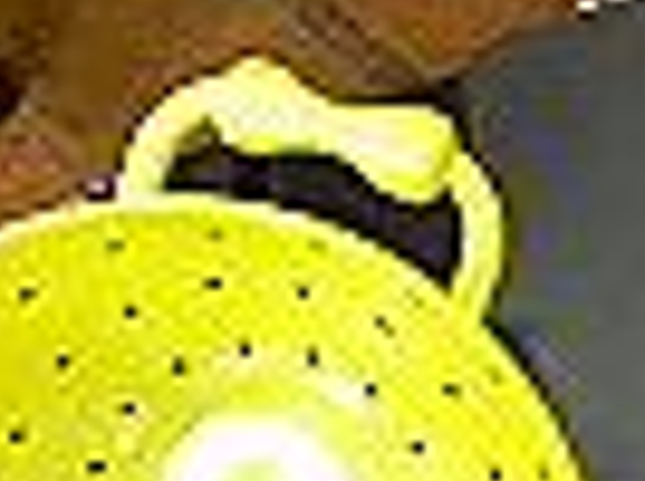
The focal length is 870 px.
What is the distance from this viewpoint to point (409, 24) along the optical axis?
2.870ft

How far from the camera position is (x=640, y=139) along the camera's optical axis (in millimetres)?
459

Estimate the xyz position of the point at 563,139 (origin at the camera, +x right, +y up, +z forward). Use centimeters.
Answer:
(13.7, 5.8, 48.1)

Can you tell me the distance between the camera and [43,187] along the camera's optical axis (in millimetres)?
1153

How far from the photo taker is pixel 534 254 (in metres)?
0.477

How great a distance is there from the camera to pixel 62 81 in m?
1.159

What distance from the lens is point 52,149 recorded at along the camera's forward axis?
1152 millimetres

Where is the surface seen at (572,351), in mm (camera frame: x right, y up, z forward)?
(133, -59, 447)

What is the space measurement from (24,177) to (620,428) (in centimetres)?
93.0

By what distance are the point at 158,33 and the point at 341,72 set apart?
270 millimetres

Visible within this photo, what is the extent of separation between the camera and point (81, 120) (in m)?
1.130

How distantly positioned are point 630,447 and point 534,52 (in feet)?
0.765

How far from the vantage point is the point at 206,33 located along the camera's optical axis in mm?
1030

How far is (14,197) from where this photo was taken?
118.0cm

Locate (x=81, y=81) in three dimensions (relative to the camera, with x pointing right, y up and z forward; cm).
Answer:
(-28.9, 19.7, 113.9)
